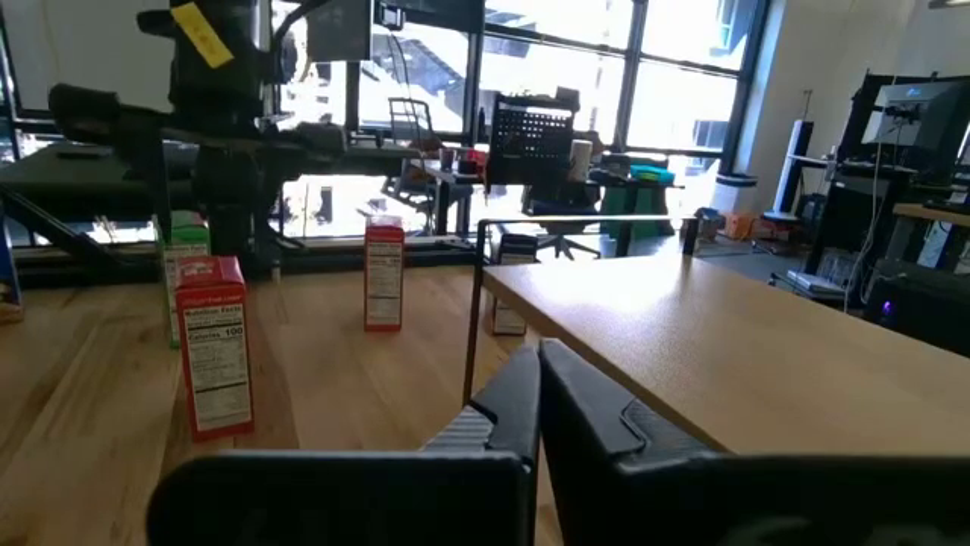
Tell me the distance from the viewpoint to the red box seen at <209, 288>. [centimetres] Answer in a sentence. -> The estimated depth of the red box seen at <209, 288> from the camera is 33.7 centimetres.
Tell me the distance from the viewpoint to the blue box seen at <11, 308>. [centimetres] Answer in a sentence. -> The estimated depth of the blue box seen at <11, 308> from the camera is 50.1 centimetres.
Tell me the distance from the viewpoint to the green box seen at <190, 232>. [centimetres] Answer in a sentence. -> The estimated depth of the green box seen at <190, 232> from the camera is 46.6 centimetres.
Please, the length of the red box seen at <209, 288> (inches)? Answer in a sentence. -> The maximum extent of the red box seen at <209, 288> is roughly 5.3 inches.
